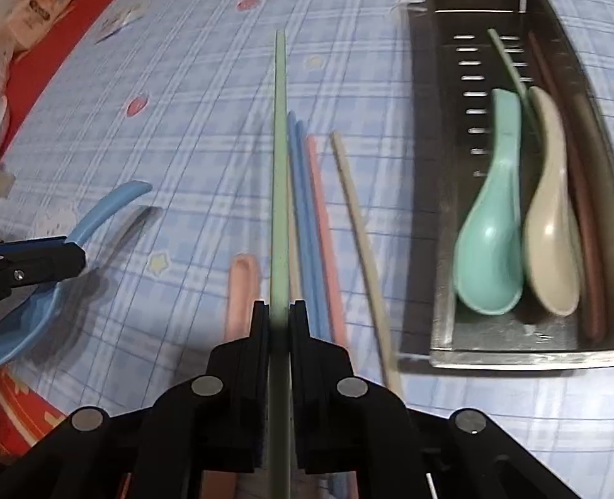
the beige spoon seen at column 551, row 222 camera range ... 16.8 centimeters
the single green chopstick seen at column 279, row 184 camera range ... 15.0 centimeters
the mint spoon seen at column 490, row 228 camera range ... 17.9 centimeters
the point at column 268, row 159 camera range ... 25.0 centimeters
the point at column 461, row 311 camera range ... 17.7 centimeters
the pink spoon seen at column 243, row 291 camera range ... 21.6 centimeters
